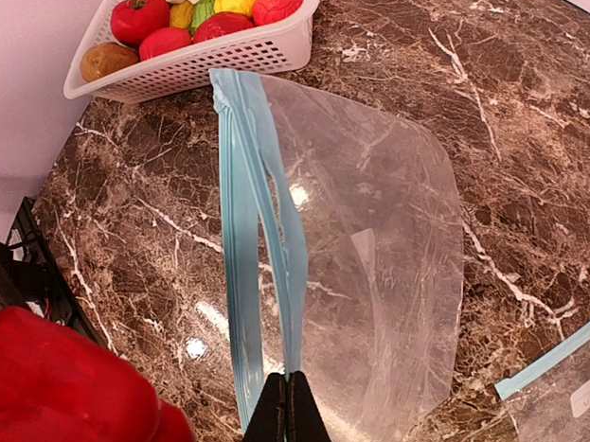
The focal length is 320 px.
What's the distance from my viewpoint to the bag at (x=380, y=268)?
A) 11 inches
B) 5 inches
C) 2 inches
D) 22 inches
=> A) 11 inches
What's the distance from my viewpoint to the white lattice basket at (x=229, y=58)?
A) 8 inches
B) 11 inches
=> B) 11 inches
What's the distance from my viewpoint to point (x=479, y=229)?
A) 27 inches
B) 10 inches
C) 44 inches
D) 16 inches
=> B) 10 inches
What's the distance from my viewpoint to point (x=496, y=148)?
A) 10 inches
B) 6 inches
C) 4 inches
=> A) 10 inches
